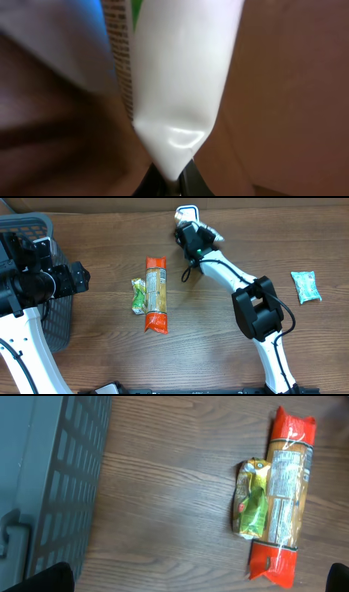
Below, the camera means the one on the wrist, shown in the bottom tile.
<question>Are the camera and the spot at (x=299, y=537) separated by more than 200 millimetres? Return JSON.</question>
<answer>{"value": true}</answer>
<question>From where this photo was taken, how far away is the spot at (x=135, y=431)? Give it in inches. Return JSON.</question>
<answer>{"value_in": 17.2}</answer>
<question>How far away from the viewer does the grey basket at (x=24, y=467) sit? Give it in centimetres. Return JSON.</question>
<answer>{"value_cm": 18.5}</answer>
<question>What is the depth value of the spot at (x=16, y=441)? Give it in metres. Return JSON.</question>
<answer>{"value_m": 0.426}</answer>
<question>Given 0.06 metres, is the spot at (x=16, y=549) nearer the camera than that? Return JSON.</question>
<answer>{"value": false}</answer>
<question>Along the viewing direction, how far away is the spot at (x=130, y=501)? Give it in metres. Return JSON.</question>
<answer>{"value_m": 0.429}</answer>
